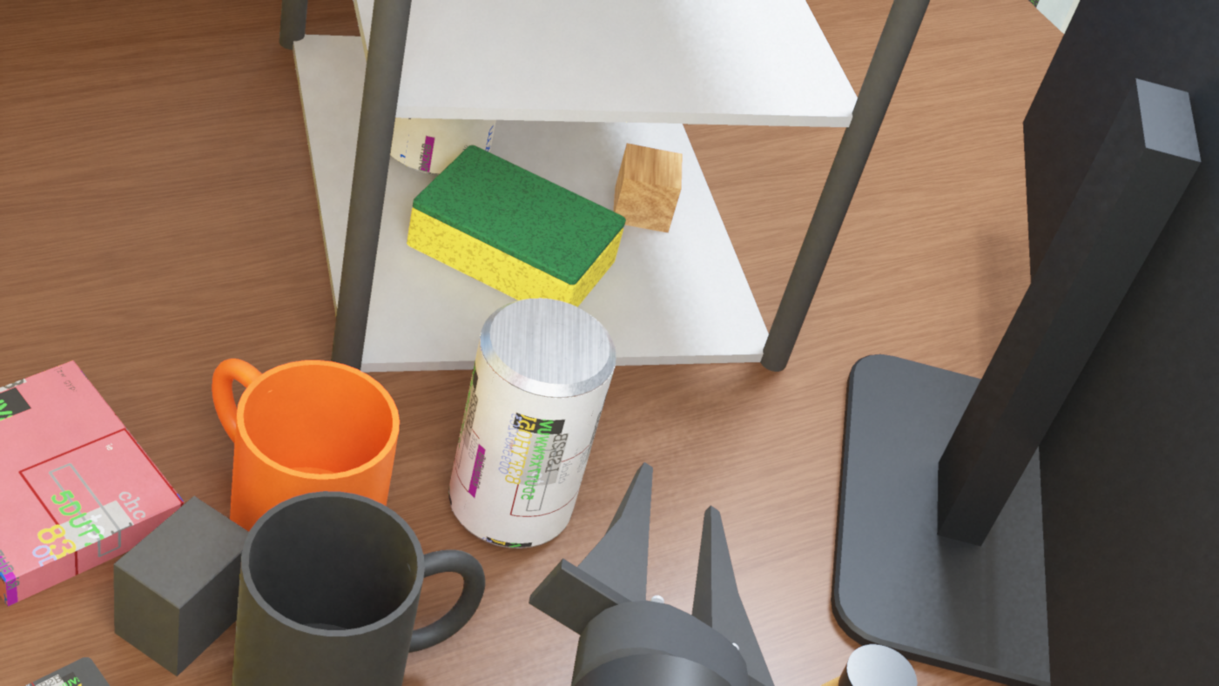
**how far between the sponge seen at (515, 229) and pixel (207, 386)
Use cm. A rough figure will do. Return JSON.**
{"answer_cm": 20}

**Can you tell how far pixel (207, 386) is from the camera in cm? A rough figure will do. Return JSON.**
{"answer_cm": 88}

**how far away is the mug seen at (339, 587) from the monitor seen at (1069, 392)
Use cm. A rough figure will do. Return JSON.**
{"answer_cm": 37}

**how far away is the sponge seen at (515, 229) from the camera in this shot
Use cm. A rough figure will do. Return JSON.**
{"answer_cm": 95}

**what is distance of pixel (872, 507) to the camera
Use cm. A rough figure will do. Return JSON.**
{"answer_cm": 90}

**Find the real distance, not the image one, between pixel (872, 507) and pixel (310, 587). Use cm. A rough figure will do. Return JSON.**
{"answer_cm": 32}

